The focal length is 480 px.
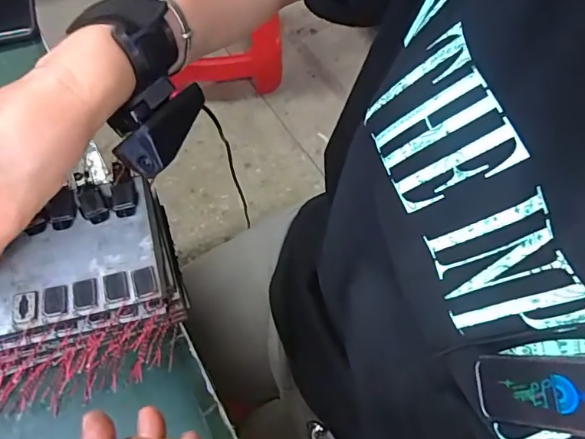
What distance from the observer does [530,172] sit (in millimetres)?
201

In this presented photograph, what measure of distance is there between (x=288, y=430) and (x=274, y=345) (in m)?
0.082

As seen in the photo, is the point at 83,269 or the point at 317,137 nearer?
the point at 83,269

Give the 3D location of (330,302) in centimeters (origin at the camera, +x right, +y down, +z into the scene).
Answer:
(2.4, 5.5, 32.5)

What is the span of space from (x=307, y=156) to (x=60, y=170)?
3.389 feet

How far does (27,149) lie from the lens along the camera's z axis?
207mm

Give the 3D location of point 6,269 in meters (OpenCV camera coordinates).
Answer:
(-0.161, 0.028, 0.254)

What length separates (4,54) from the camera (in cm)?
41.0

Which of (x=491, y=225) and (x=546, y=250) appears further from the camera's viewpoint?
(x=491, y=225)

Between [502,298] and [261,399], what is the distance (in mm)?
355

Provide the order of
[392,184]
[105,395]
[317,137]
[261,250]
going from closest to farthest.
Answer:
[392,184]
[105,395]
[261,250]
[317,137]

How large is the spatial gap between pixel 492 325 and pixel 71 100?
217mm

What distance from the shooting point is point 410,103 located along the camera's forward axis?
0.730 ft

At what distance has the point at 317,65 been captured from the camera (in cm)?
128.7

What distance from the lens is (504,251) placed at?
0.700ft

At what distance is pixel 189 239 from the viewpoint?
3.647ft

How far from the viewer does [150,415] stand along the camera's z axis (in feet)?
0.743

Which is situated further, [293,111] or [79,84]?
[293,111]

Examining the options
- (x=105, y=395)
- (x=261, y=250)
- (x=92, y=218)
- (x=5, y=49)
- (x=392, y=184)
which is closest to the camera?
(x=392, y=184)

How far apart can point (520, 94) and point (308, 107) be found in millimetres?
1124

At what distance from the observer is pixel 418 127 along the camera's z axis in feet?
0.731

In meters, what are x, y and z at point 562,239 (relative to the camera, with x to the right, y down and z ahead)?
(0.099, 0.007, 0.190)
